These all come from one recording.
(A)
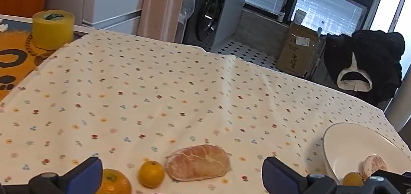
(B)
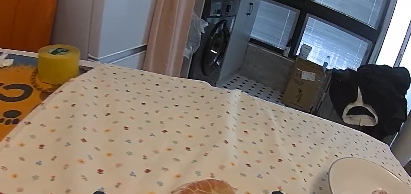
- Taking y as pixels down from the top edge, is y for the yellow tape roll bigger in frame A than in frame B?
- no
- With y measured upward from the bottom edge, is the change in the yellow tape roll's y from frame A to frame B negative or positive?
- negative
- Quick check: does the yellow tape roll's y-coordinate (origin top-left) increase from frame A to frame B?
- yes
